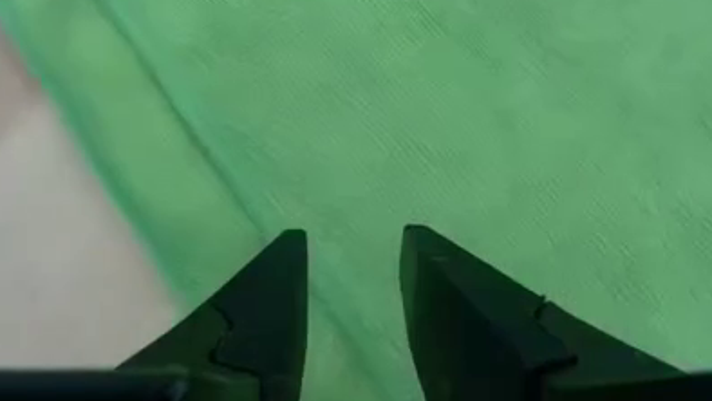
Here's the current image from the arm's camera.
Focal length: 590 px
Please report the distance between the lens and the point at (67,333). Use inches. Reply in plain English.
The z-distance from the camera to the point at (67,333) is 5.1 in.
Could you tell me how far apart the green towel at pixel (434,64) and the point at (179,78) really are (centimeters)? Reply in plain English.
As the crow flies, the green towel at pixel (434,64) to the point at (179,78) is 6.9 cm.
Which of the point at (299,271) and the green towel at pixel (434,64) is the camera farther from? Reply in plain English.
Of the pair the point at (299,271) and the green towel at pixel (434,64), the one farther out is the green towel at pixel (434,64).
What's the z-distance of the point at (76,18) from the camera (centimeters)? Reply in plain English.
The distance between the lens and the point at (76,18) is 15.5 cm.
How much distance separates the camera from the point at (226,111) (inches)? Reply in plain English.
Looking through the camera, the point at (226,111) is about 5.9 in away.
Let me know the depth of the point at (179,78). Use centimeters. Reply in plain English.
The distance from the camera to the point at (179,78) is 15.1 cm.
